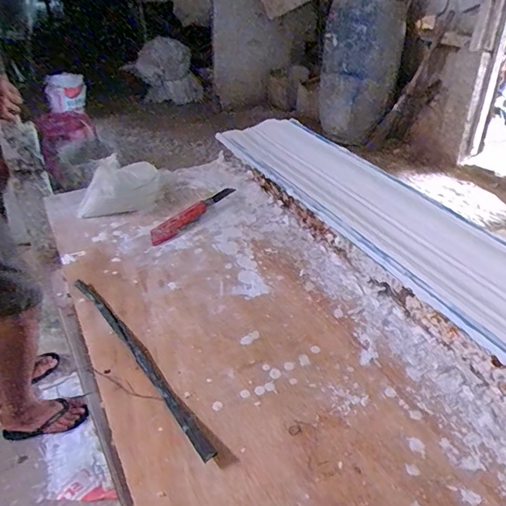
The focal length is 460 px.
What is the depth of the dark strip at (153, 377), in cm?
55.9
